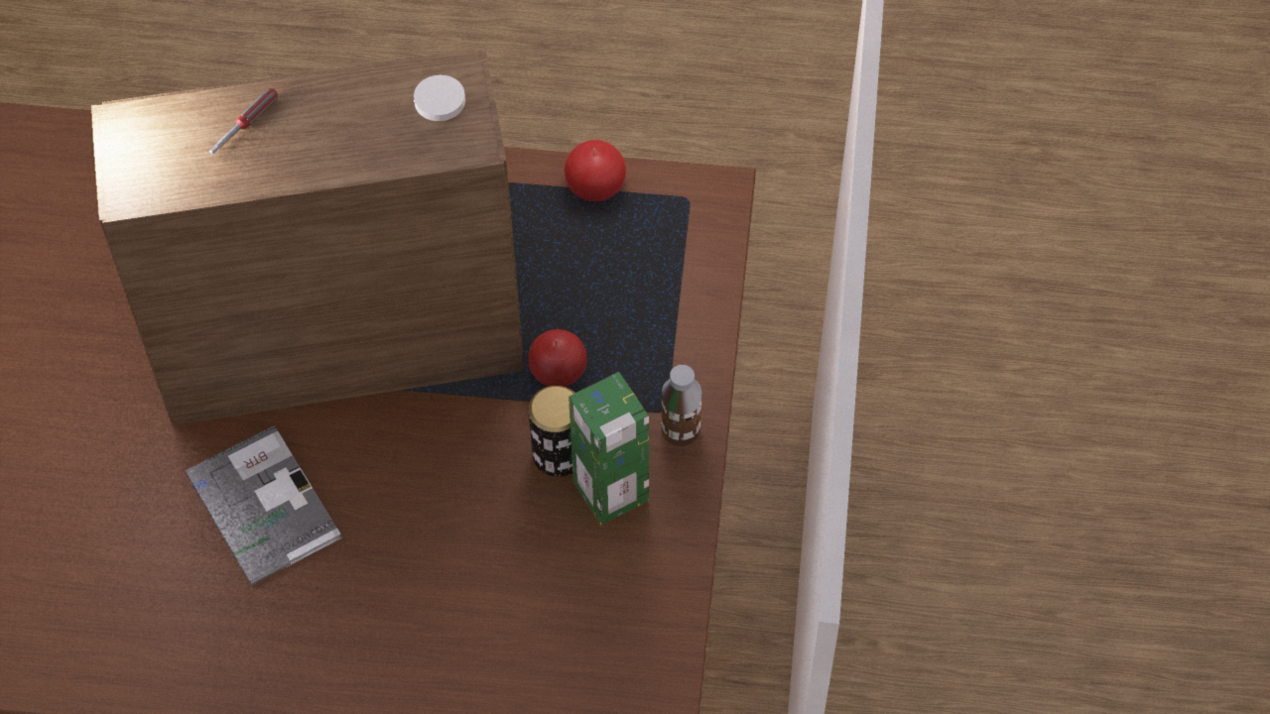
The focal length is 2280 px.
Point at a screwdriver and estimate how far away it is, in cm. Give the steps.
Position in the image: (249, 116)
Edge pixels: (210, 152), (275, 91)
Apparent size = √((275 − 210)² + (152 − 91)²) = 89 px
True size ≈ 10.5 cm
Depth = focal length × true size ÷ apparent size = 2280 × 10.5 ÷ 89 = 269.0 cm
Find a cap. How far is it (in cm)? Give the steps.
Position in the image: (440, 97)
Edge pixels: (414, 98), (464, 98)
Apparent size = 464 − 414 = 50 px
True size ≈ 5.8 cm
Depth = focal length × true size ÷ apparent size = 2280 × 5.8 ÷ 50 = 264.5 cm
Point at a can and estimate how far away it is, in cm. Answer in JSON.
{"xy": [551, 430], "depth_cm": 277.7}
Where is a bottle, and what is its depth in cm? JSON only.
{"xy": [681, 407], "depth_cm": 282.1}
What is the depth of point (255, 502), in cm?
284.9
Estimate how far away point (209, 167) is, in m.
2.58
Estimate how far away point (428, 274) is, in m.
2.73
